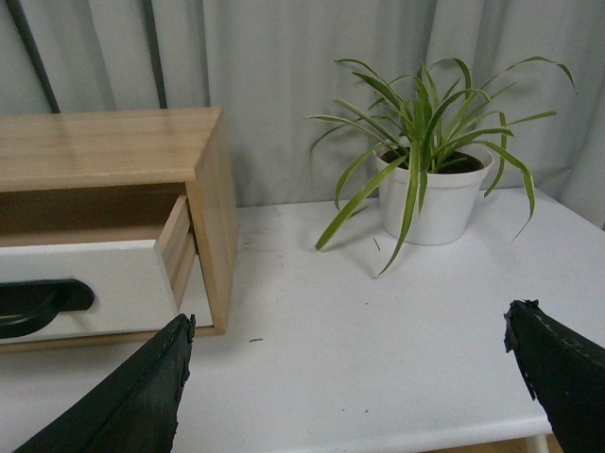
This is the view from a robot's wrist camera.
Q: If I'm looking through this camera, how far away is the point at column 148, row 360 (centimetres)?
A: 7.9 centimetres.
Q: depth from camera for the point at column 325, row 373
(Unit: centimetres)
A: 40.6 centimetres.
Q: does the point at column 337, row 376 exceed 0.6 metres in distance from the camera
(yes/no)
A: No.
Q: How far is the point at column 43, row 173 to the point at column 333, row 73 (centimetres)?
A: 45.3 centimetres.
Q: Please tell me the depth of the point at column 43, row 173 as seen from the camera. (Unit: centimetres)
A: 34.2 centimetres.
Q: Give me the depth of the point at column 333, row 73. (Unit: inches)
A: 24.5 inches.
